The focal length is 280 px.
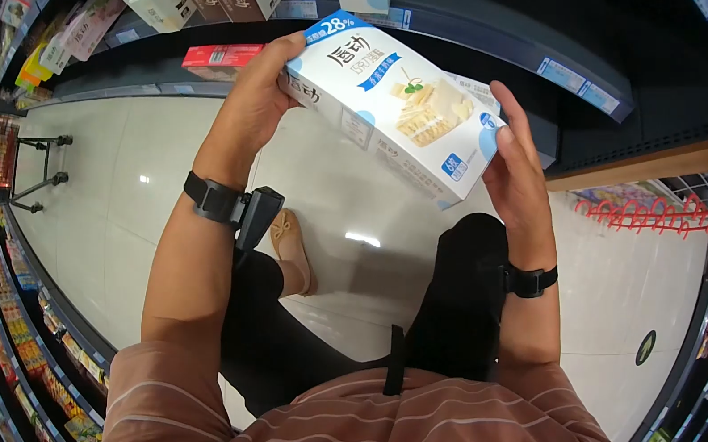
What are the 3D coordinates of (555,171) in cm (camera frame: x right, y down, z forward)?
(50.6, -12.5, 54.5)

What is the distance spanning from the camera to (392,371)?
366mm

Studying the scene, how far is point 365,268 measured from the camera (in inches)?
29.62

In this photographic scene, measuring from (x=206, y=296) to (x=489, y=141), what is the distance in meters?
0.32

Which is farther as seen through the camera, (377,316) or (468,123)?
(377,316)

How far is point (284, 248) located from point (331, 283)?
166 millimetres

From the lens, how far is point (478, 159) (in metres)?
0.23

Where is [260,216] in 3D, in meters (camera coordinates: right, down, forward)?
(-0.096, -0.004, 0.273)

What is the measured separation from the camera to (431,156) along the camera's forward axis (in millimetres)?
223

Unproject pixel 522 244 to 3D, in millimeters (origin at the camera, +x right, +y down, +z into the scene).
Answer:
(197, 28, 279)

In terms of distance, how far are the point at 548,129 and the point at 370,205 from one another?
533 mm

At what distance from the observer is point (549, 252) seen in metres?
0.26

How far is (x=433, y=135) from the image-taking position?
226mm

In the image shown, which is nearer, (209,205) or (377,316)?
(209,205)

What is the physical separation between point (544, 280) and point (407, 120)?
0.800ft

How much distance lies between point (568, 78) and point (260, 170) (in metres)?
0.80

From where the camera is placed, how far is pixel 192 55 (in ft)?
1.61

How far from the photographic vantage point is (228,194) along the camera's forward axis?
25.4cm

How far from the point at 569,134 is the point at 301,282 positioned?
2.572ft

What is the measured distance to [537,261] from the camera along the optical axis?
26.6 centimetres
